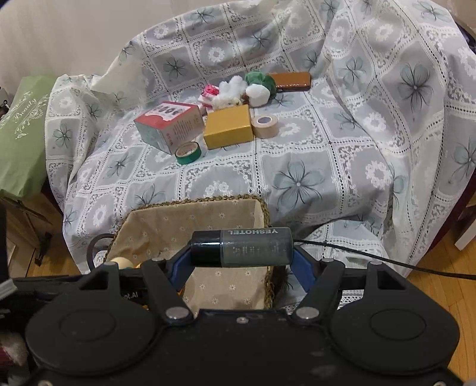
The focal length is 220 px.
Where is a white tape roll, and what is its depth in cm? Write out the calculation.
Location: (265, 125)
Opposite edges: (252, 127), (277, 125)
Size in the image = √((277 − 252)² + (127 − 125)²) = 25 px
Real size ≈ 4.3 cm
Distance = focal length × real size / size in the image = 220 × 4.3 / 25 = 37.8 cm
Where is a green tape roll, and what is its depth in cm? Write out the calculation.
Location: (187, 153)
Opposite edges: (176, 158), (200, 147)
Size in the image = √((200 − 176)² + (158 − 147)²) = 26 px
Real size ≈ 4.7 cm
Distance = focal length × real size / size in the image = 220 × 4.7 / 26 = 39.8 cm
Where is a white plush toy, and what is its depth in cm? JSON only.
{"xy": [232, 90], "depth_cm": 44.0}
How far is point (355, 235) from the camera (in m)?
0.302
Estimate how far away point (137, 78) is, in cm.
56.0
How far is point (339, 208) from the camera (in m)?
0.311
